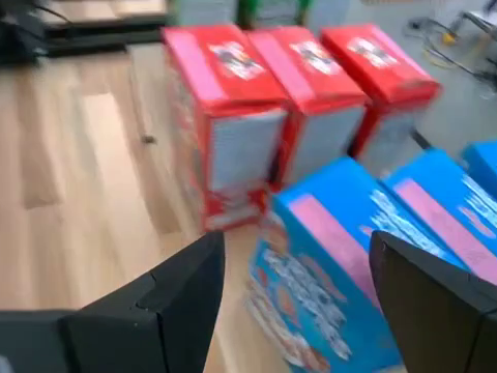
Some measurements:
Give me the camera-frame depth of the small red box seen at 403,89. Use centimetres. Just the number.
18.3
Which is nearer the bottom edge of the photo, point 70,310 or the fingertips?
point 70,310
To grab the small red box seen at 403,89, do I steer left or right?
right
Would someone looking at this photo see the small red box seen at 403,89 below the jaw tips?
no
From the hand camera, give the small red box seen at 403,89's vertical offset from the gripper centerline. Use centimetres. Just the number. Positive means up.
+4.2
